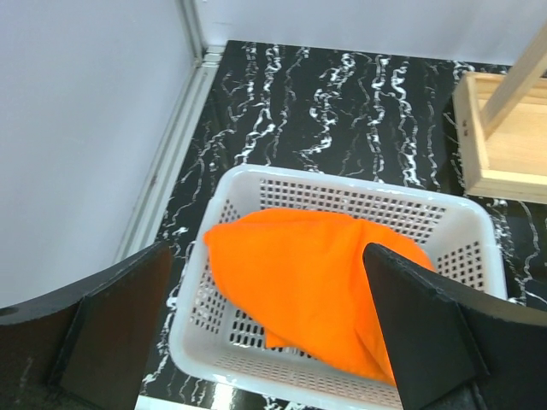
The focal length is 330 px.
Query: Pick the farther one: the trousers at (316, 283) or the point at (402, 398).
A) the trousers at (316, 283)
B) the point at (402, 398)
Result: A
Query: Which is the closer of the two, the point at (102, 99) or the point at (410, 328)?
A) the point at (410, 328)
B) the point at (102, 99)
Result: A
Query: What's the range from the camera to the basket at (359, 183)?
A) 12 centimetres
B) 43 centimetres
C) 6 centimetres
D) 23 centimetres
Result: B
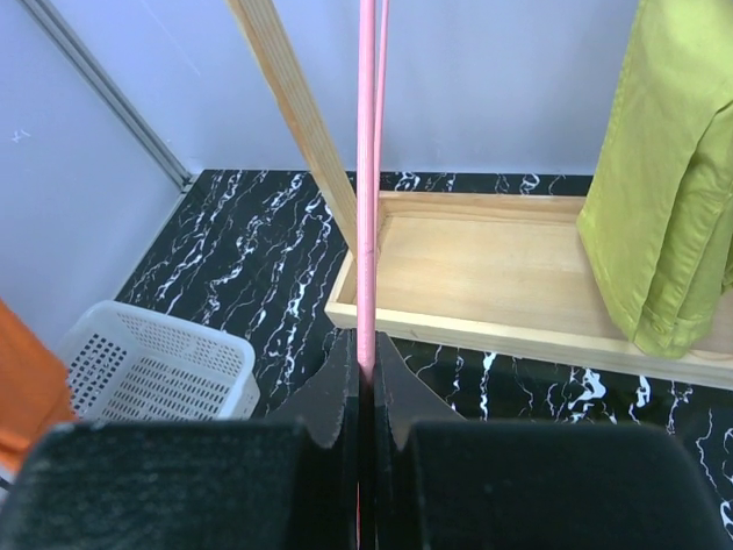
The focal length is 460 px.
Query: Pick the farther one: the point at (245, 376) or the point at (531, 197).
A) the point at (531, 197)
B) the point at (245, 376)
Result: A
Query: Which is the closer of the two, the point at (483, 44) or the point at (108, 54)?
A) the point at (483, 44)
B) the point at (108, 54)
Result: A
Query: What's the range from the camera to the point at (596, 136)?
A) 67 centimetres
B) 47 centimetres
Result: A
